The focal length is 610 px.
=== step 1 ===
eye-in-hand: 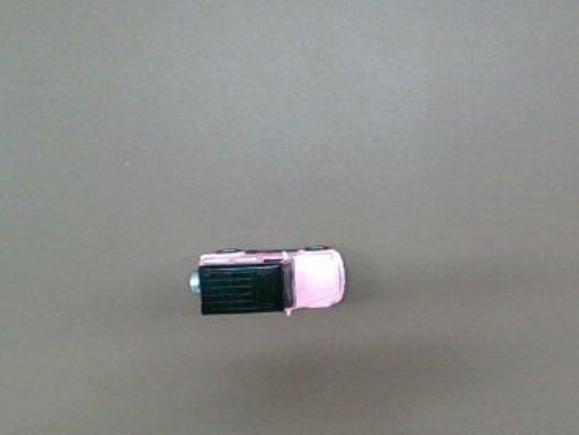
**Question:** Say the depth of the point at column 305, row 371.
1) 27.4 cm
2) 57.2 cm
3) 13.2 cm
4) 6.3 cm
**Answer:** 2

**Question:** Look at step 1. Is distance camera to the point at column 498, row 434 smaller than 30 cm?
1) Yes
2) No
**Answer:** 2

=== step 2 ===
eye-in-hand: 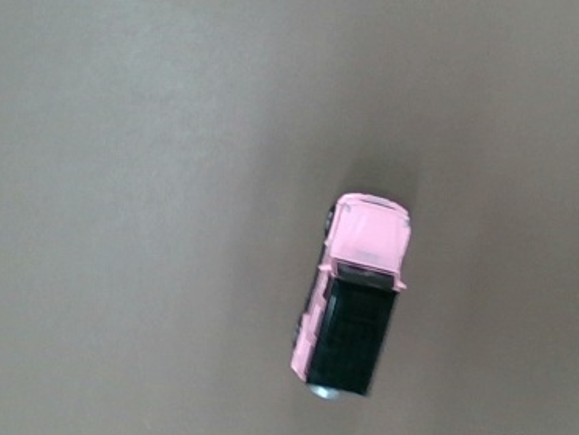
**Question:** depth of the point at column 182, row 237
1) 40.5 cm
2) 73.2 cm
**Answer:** 1

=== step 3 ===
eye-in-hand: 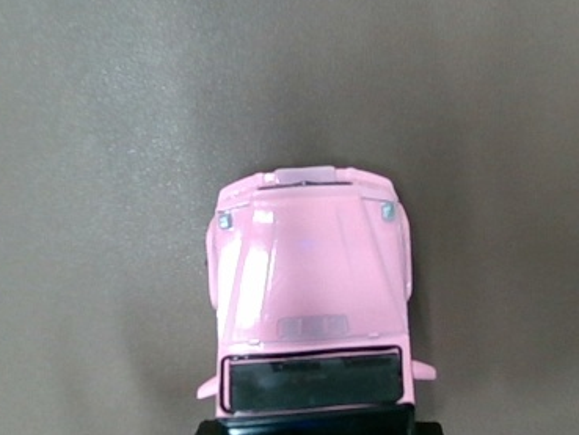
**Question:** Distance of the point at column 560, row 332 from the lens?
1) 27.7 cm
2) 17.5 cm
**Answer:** 2

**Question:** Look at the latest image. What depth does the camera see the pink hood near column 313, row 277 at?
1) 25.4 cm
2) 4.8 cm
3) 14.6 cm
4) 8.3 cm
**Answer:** 3

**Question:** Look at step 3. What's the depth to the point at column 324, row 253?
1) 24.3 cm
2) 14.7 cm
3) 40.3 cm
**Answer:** 2

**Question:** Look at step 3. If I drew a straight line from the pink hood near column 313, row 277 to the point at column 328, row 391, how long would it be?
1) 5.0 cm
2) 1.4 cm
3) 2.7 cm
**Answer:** 3

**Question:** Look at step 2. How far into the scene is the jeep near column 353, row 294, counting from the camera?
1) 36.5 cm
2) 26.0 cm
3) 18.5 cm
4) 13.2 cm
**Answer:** 1

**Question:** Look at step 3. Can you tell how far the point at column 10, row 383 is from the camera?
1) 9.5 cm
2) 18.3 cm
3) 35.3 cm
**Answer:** 2

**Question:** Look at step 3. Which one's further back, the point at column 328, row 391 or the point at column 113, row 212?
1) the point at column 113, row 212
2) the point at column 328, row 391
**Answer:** 1

